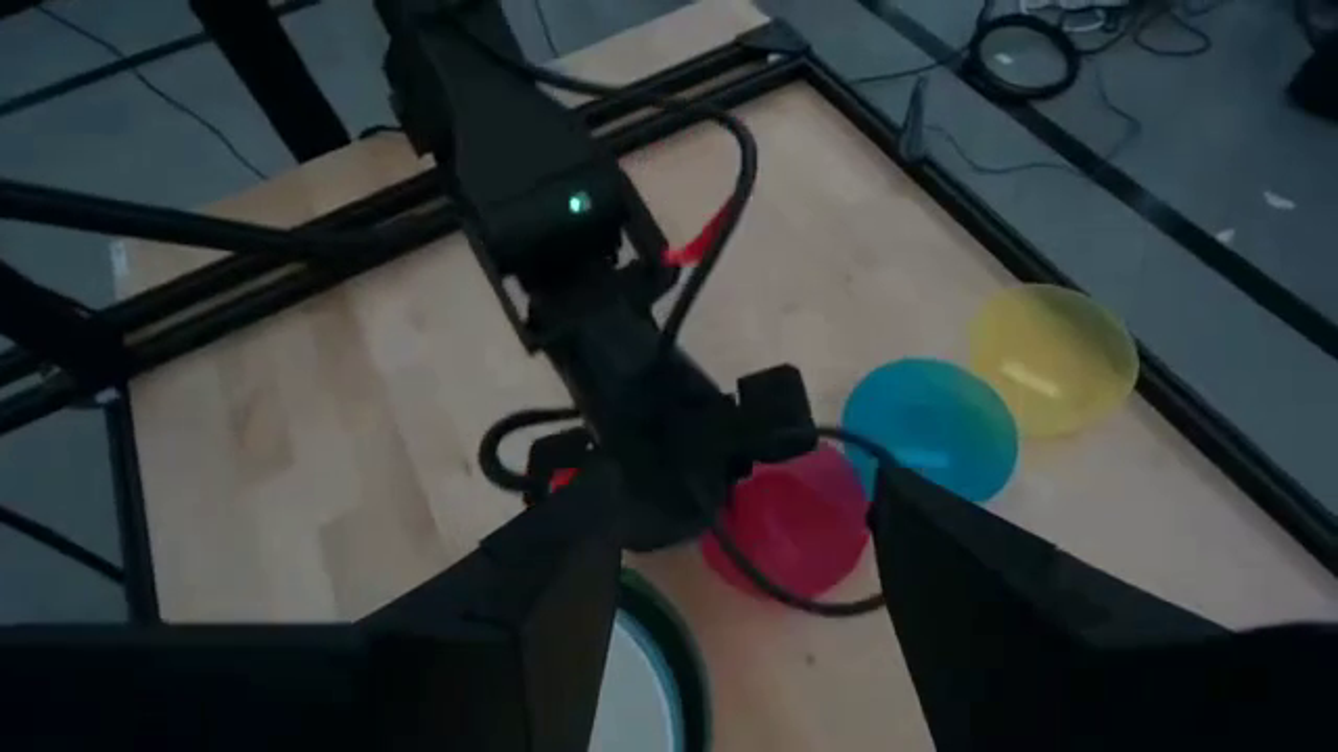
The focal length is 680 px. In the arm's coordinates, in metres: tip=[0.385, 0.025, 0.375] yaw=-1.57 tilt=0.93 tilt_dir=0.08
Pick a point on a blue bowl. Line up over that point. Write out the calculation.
Blue bowl: pixel (923, 406)
Spot straight below the gripper: (757, 728)
Error right in the image ≈ 0.135 m
Error up in the image ≈ 0.211 m
Image right, in the arm's axes = (cos(yaw), sin(yaw)) = (cos(-1.57), sin(-1.57)) = (0.001, -1.000)
Image up, in the arm's axes = (-sin(yaw), cos(yaw)) = (1.000, 0.001)
Move = error right × image right + error up × image up = 0.135 × (0.001, -1.000) + 0.211 × (1.000, 0.001) = (0.211, -0.135) m
Target = tip + move = (0.385, 0.025) + (0.211, -0.135) = (0.596, -0.110) m
Length of the move = √(0.211² + (-0.135)²) = 0.250 m
Lined up already (within 0.02 m)? 0.250 ≥ 0.02, so no
